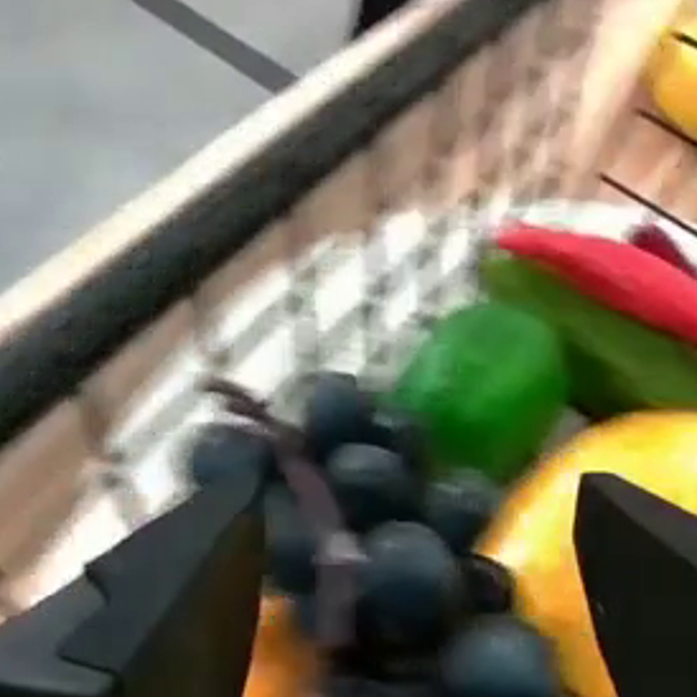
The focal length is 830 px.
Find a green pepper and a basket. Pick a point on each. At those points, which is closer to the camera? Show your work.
Green pepper: pixel (476, 387), depth ~ 22.7 cm
Basket: pixel (273, 270), depth ~ 29.5 cm
Comparison: 22.7 < 29.5
Answer: green pepper
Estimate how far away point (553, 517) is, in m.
0.198
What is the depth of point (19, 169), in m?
1.434
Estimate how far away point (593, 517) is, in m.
0.100
